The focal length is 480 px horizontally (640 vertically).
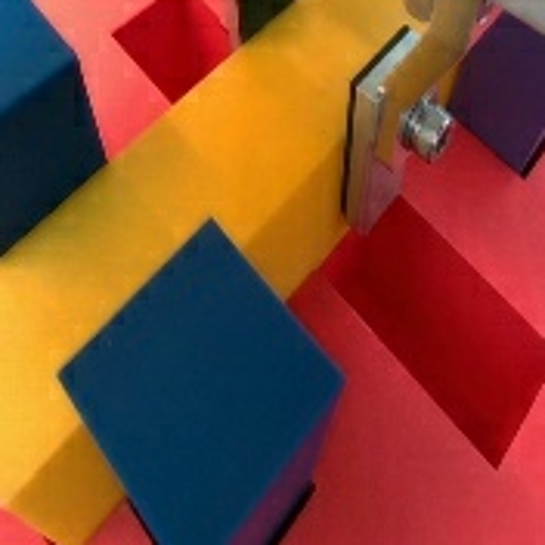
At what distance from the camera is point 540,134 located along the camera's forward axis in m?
0.14

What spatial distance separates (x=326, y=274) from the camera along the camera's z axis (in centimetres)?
16.4

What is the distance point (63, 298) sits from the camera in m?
0.10

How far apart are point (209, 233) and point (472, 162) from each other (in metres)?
0.11

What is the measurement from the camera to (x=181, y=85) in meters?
0.22

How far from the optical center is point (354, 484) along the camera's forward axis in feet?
0.39

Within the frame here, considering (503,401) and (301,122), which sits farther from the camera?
(503,401)

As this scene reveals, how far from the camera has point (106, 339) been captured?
0.07m

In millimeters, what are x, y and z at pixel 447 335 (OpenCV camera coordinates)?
(61, 17, 166)

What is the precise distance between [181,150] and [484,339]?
104 millimetres

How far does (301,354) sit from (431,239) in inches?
3.62

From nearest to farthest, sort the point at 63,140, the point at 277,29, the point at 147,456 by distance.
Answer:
1. the point at 147,456
2. the point at 63,140
3. the point at 277,29

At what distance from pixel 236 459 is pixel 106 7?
0.520ft

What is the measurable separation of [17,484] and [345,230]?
0.10 m

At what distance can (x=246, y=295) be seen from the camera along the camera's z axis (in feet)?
0.25

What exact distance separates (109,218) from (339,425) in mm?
67

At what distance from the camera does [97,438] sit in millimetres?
66

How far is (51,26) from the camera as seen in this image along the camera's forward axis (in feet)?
0.32

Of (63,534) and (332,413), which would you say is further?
(63,534)

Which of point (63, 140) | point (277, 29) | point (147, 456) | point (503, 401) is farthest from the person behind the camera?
point (503, 401)

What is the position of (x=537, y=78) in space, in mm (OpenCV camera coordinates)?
(77, -42, 135)

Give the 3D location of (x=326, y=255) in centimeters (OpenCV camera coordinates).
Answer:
(1.6, -0.4, 14.3)
